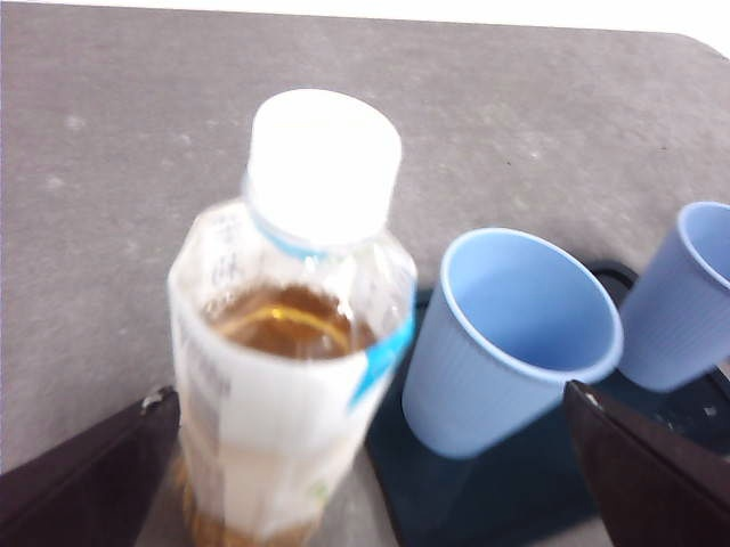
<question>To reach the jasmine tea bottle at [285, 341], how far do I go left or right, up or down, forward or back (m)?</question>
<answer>left 0.022m, up 0.013m and forward 0.005m</answer>
